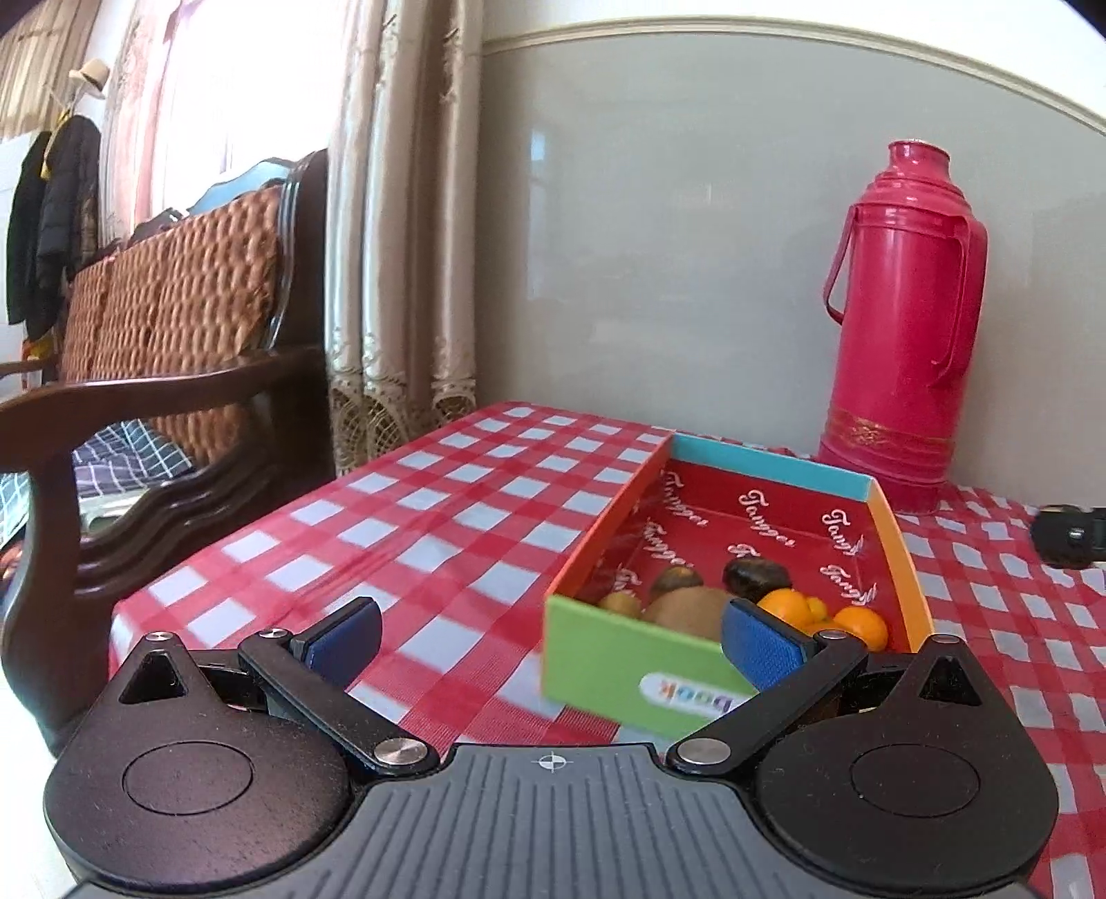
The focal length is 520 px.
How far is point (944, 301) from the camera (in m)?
0.337
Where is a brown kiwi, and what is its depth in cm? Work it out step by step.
Position in the image: (689, 572)
Edges: (650, 588), (697, 572)
Span in the image = sqrt((697 - 650)^2 + (588 - 572)^2) = 50 px
True span ≈ 2.7 cm
Depth = focal length * true span / span in the image = 520 * 2.7 / 50 = 28.1 cm
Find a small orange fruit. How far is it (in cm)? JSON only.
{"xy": [858, 619], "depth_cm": 22.6}
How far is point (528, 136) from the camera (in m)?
0.605
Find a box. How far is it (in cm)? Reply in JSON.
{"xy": [700, 503], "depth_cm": 40.3}
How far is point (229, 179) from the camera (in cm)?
78.5
